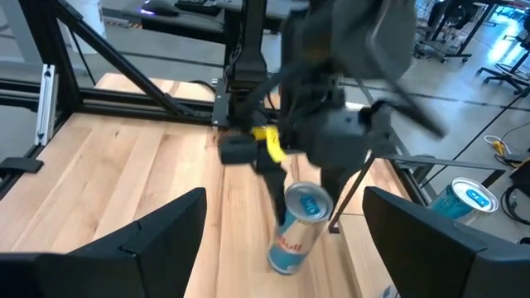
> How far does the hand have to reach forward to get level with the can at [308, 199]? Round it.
16 centimeters
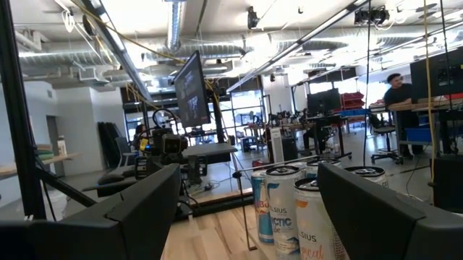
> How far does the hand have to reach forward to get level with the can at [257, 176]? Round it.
30 centimeters
